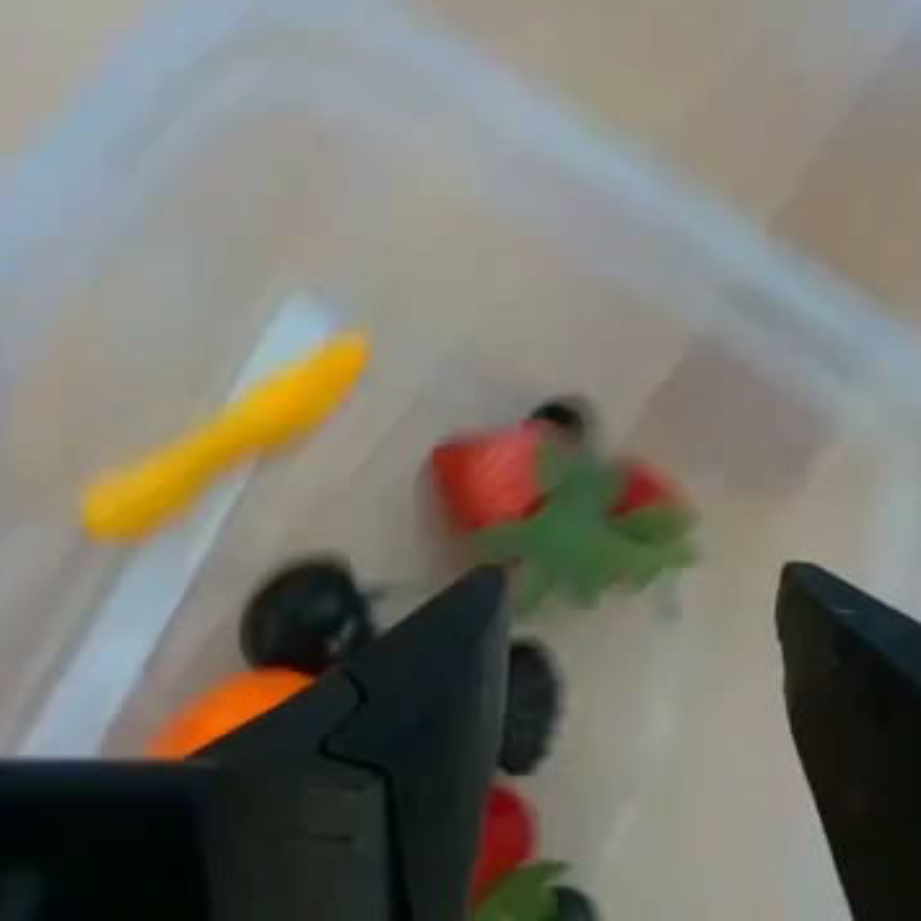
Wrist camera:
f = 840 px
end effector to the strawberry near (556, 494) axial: 7.1 centimeters
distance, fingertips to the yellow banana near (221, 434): 10.4 centimeters
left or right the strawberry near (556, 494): left
